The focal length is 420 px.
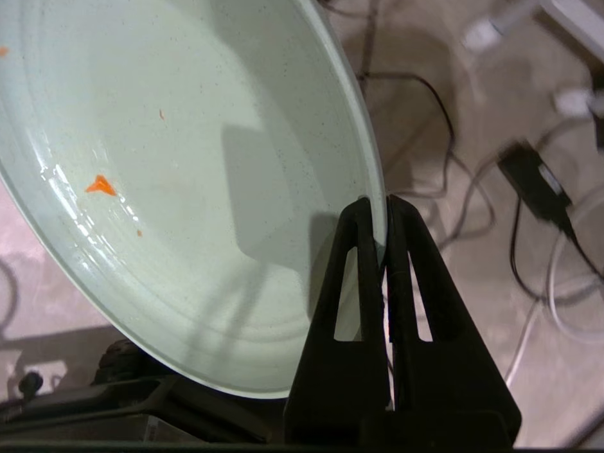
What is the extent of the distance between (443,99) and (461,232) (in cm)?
19.8

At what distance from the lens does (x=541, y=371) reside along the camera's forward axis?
646mm

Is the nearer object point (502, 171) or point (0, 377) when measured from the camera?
point (502, 171)

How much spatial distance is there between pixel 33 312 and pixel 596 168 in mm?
900

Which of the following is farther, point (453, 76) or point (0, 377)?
point (0, 377)

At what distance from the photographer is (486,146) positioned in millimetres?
584

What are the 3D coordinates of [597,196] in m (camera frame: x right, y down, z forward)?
(0.454, -0.046, 0.593)

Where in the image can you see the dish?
[189, 155]

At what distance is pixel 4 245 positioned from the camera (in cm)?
67.8

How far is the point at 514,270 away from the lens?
0.618 metres

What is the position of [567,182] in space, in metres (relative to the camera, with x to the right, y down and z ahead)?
(0.402, -0.067, 0.589)

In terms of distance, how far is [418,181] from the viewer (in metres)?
0.601

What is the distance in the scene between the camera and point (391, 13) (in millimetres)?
567

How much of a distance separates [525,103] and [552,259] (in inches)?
9.60

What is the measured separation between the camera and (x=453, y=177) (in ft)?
1.955

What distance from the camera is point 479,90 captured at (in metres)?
0.572

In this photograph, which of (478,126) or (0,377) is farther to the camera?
(0,377)

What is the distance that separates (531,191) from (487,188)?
62mm

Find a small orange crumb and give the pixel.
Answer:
[101,184]
